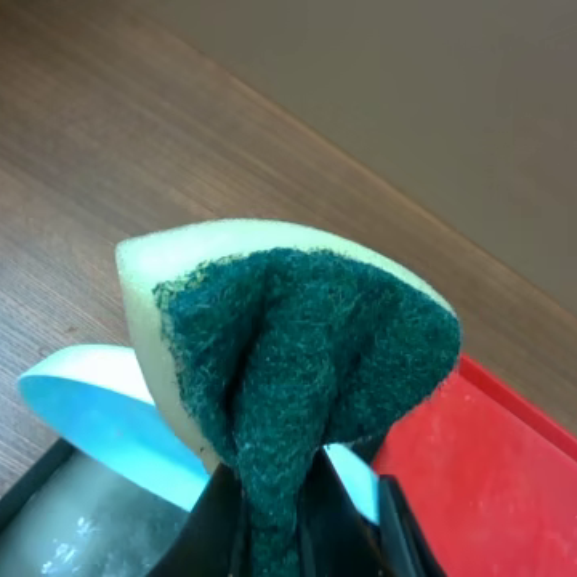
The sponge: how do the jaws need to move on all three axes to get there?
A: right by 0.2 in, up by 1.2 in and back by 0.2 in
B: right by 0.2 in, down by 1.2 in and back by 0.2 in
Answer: A
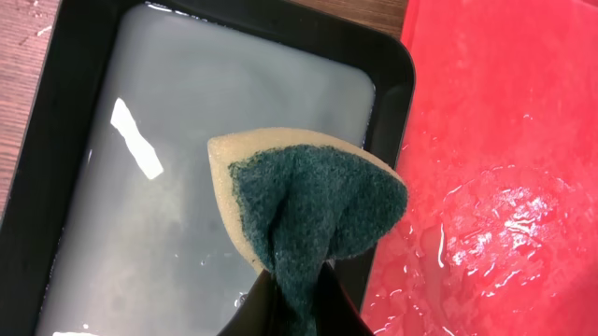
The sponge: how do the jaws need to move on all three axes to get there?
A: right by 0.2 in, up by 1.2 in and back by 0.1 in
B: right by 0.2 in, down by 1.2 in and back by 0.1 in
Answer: A
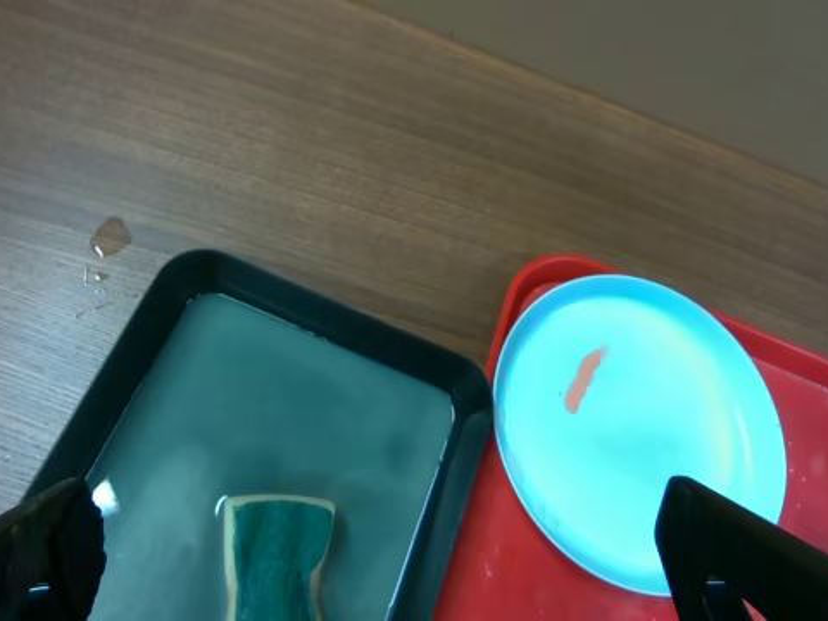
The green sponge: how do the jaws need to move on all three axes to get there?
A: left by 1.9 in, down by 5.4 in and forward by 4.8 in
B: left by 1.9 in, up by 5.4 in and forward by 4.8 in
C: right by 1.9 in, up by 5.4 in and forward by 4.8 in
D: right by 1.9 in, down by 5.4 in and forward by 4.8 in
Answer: A
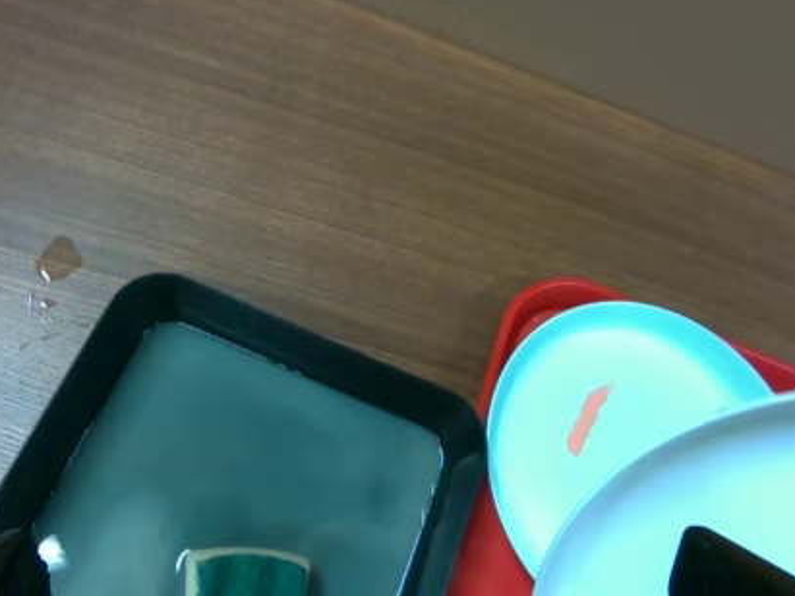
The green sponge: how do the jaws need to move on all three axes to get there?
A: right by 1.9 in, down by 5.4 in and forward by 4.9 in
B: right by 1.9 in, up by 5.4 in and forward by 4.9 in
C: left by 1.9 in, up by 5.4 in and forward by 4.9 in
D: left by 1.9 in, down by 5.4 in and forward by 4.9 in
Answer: D
